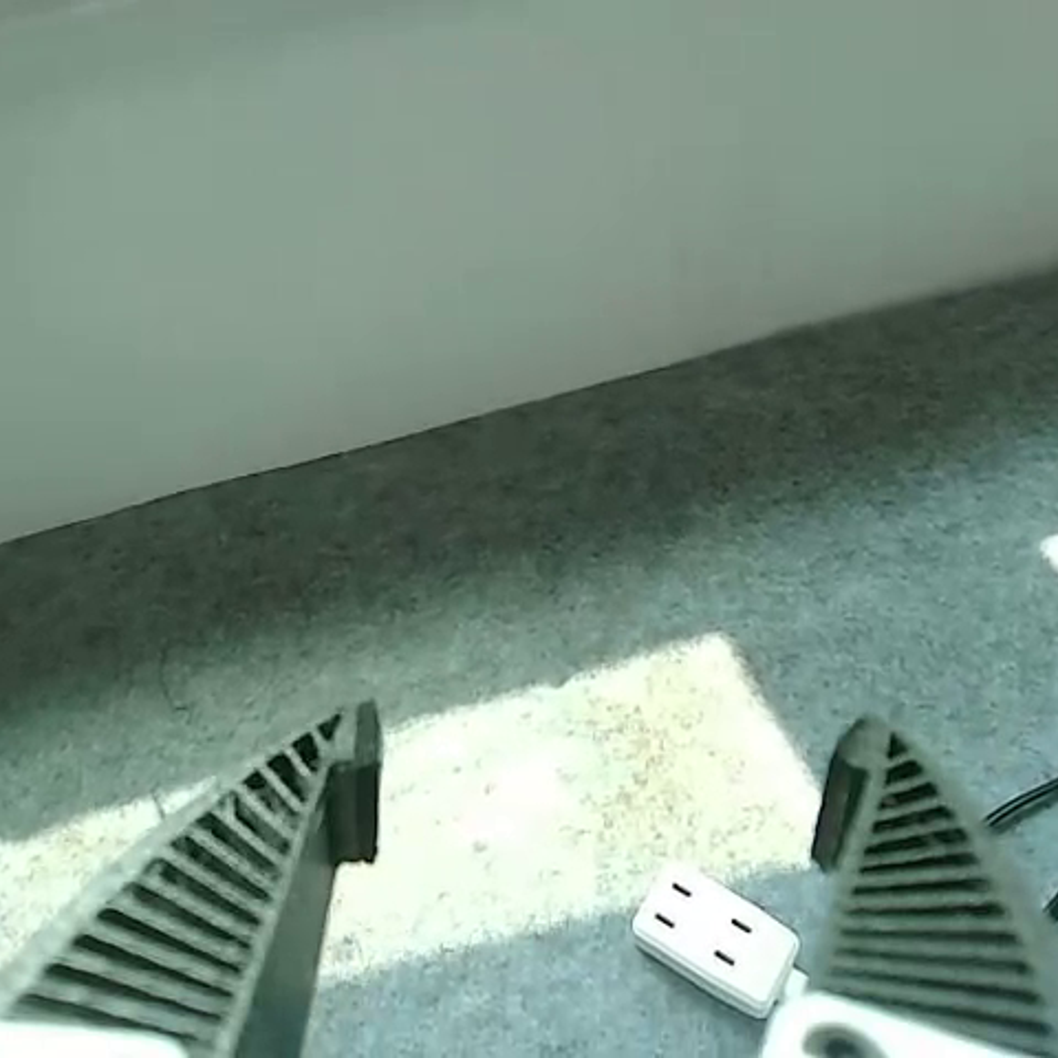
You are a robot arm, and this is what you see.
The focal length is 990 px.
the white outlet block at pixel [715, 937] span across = 1.2 inches
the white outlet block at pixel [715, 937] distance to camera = 12.7 inches
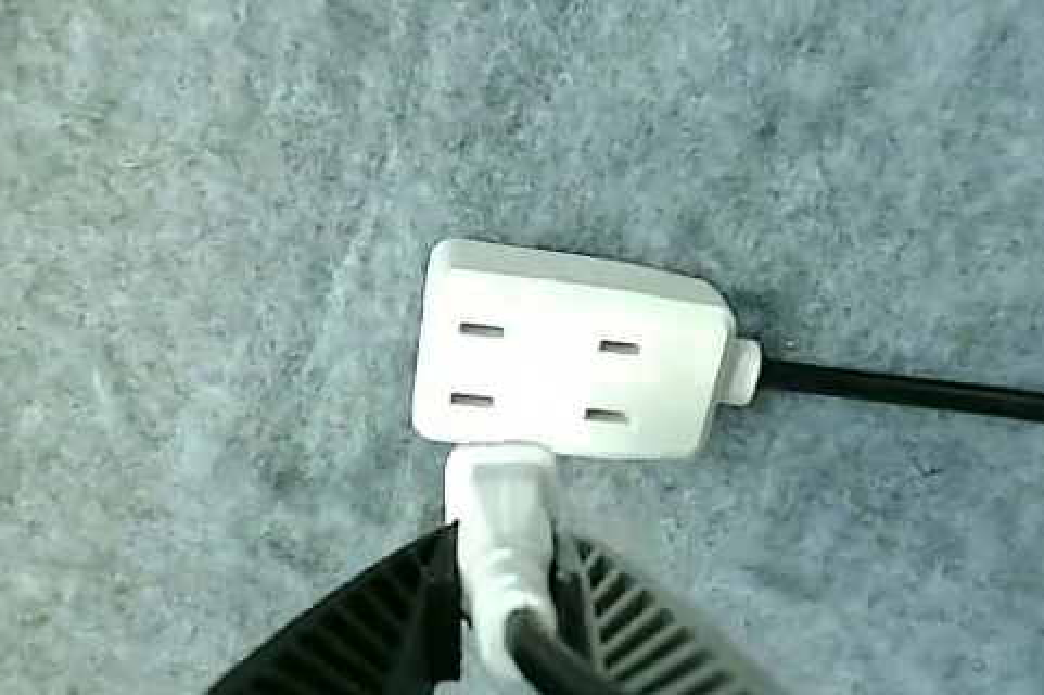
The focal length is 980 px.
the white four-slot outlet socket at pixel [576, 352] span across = 1.3 inches
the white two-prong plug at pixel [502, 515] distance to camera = 5.2 inches
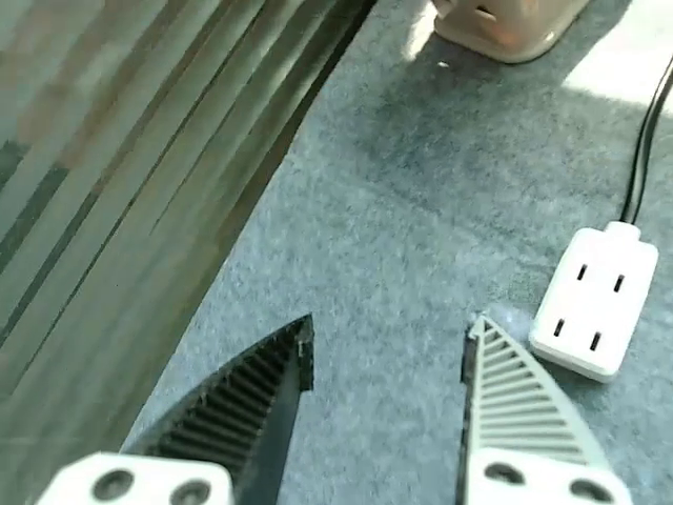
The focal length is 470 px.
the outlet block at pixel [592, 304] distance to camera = 6.7 inches
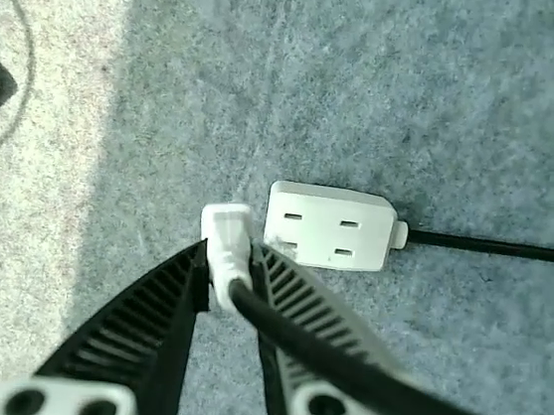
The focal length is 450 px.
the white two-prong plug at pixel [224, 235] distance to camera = 5.2 inches
